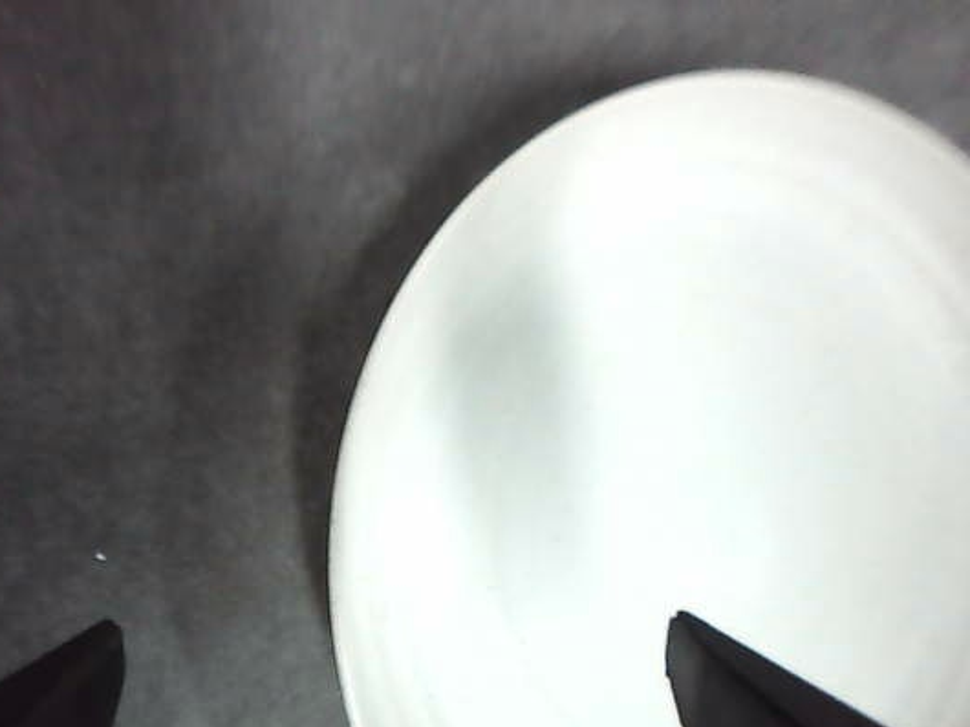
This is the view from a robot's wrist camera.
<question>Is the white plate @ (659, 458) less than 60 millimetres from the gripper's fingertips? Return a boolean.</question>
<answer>False</answer>
